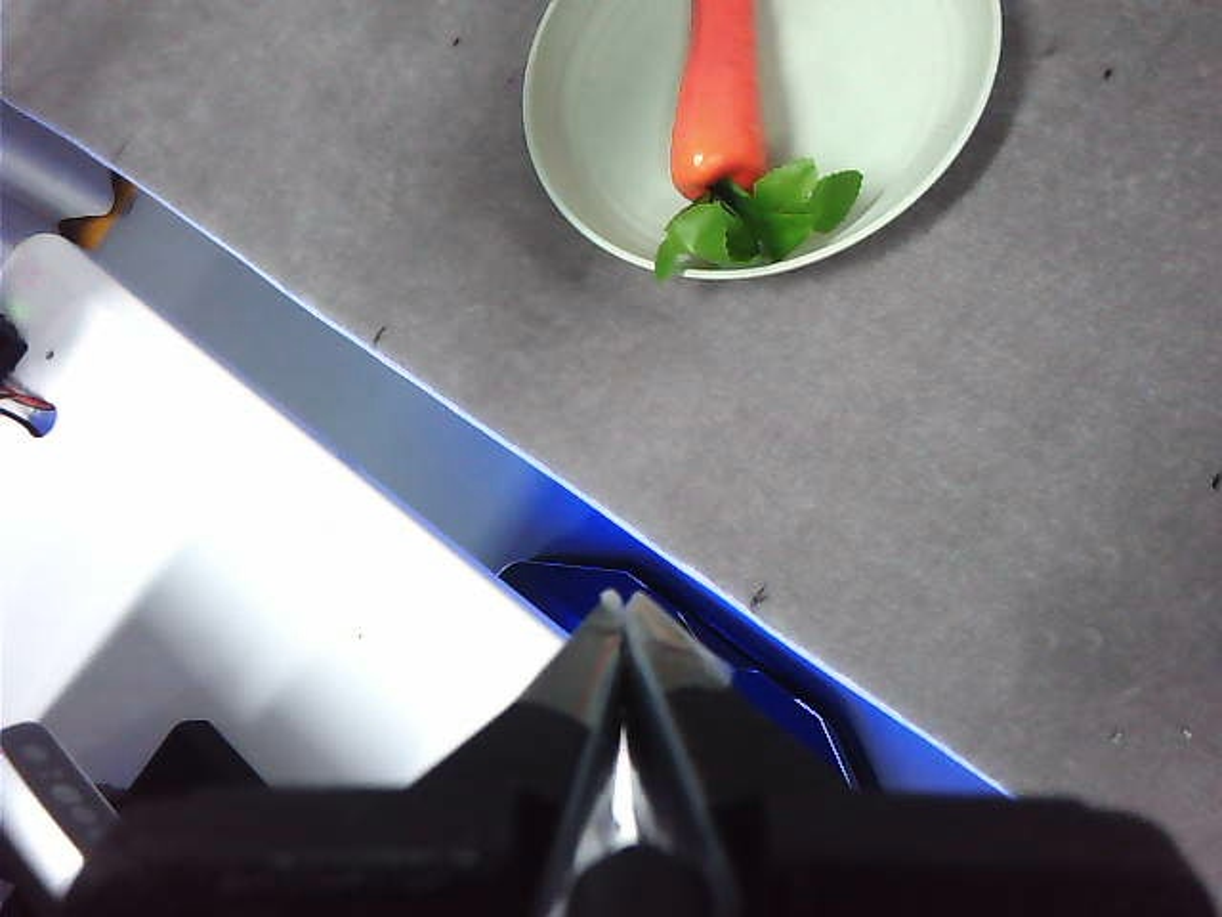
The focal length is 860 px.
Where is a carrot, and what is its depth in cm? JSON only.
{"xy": [718, 115], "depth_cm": 34.1}
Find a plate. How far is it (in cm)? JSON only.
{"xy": [875, 86], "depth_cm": 36.3}
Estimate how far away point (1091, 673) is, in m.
0.29
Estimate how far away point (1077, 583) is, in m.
0.30
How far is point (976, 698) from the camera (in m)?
0.30
